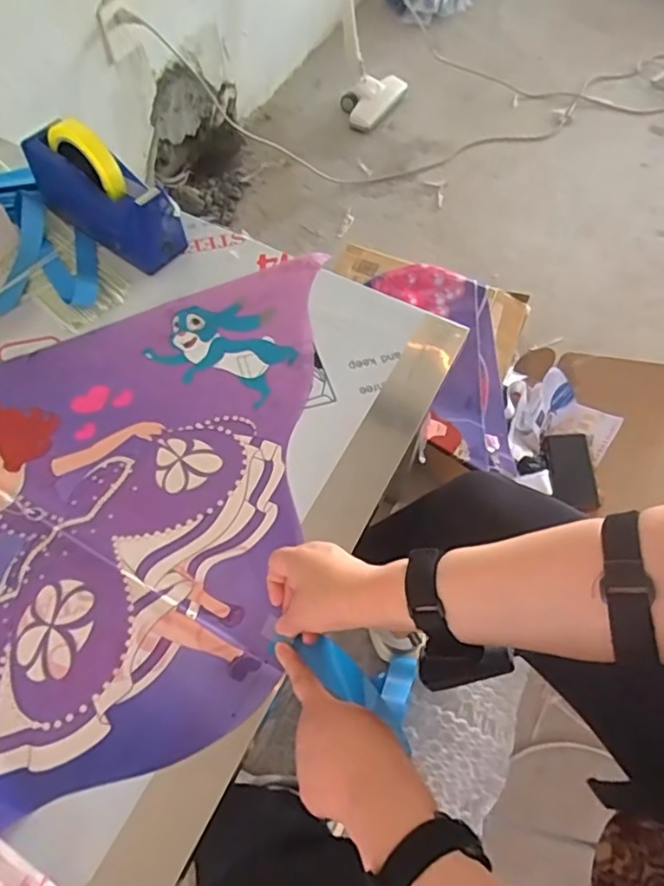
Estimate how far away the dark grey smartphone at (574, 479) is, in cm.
110.4
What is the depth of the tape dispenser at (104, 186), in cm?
72.2
